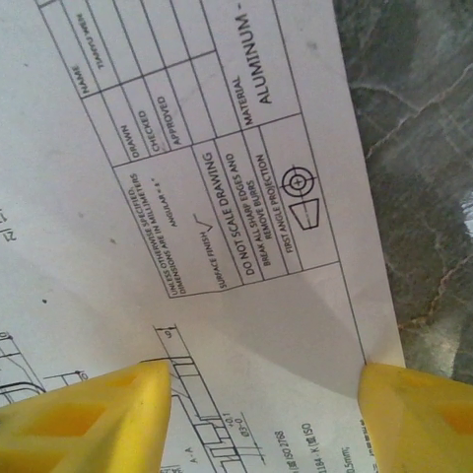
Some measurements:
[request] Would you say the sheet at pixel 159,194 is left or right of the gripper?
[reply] left
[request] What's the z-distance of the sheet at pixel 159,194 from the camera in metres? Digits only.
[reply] 0.078
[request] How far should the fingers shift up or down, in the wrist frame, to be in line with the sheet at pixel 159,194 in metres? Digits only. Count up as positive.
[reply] 0.045
